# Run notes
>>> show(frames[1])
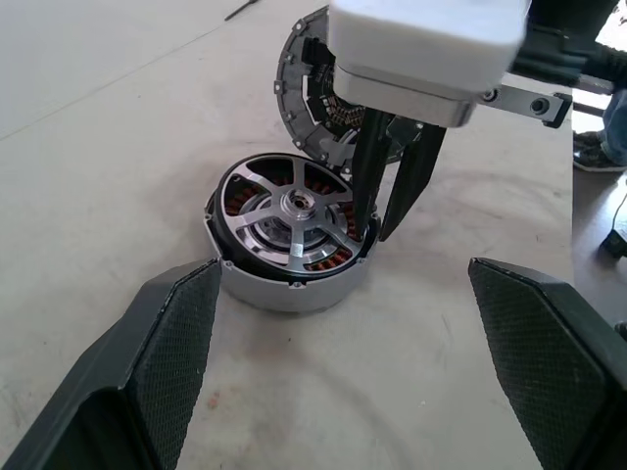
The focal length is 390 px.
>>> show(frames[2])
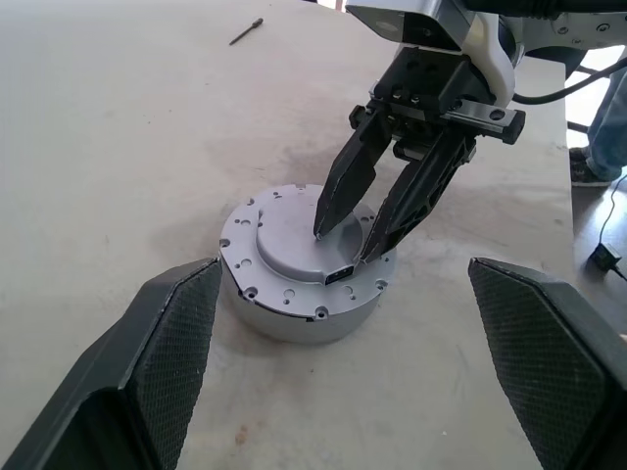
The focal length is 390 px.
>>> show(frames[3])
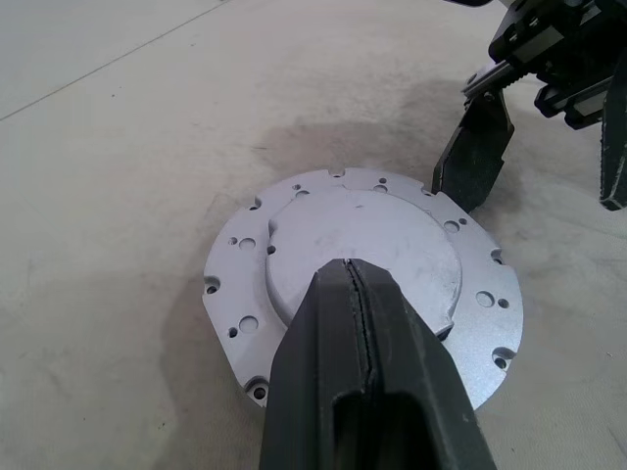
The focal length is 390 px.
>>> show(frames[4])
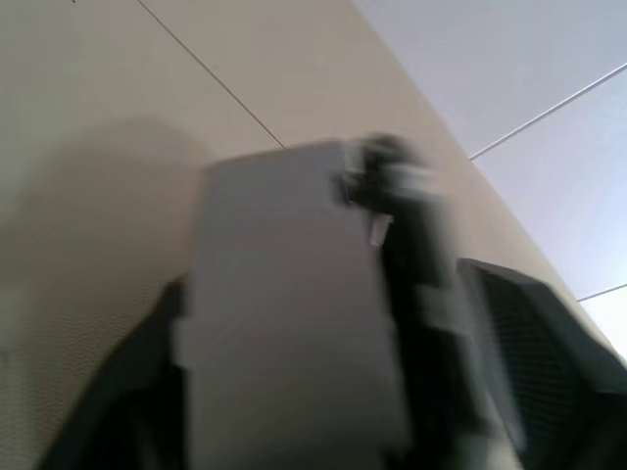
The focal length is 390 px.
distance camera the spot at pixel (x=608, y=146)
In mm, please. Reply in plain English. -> 577 mm from the camera.
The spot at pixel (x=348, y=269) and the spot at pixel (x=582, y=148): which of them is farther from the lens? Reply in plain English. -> the spot at pixel (x=582, y=148)
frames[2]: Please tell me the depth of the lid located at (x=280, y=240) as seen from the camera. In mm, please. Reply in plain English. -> I'd say 202 mm.
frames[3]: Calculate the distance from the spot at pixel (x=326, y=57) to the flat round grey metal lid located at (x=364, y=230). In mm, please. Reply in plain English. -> It comes to 209 mm.
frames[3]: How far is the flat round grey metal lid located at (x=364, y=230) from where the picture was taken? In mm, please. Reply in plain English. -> It's roughly 125 mm from the lens.
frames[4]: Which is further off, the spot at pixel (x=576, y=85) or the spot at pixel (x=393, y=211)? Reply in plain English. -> The spot at pixel (x=576, y=85), by depth.
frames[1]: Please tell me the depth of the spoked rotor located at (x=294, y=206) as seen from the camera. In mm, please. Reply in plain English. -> About 198 mm.
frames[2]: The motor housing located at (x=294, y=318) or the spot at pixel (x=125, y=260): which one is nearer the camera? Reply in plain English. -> Pretty sure it's the motor housing located at (x=294, y=318).
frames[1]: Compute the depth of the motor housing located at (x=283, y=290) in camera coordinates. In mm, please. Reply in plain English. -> Roughly 179 mm from the viewpoint.
